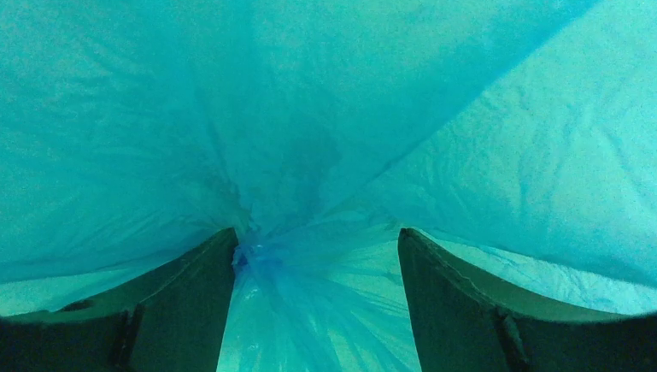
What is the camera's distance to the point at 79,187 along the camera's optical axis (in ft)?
0.45

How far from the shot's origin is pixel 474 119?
0.548ft

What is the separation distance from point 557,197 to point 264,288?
0.14 meters

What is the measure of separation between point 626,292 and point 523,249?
0.06 metres

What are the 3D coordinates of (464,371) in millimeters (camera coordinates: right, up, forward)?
(30, -41, 81)

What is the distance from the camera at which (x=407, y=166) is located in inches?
6.50

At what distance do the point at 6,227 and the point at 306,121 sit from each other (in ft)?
0.38

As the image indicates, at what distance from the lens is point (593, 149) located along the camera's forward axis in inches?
6.75

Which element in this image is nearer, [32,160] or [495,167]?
[32,160]

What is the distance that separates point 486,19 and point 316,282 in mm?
132

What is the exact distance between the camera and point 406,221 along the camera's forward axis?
16.4cm

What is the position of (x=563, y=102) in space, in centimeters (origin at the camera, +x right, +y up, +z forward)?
(10.7, 3.8, 17.0)

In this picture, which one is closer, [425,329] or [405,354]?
[425,329]

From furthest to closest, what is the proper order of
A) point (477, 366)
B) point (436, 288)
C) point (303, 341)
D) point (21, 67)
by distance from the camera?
point (303, 341), point (21, 67), point (436, 288), point (477, 366)

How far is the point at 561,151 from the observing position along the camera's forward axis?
170mm

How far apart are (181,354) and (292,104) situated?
0.10 meters

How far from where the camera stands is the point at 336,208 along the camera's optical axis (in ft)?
0.53

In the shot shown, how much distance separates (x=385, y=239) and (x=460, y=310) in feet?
0.26

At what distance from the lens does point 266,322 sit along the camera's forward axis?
0.512 feet

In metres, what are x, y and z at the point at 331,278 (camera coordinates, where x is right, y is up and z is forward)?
(0.001, -0.040, 0.160)

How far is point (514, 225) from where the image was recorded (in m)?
0.17

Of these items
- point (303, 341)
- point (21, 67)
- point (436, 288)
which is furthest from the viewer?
point (303, 341)
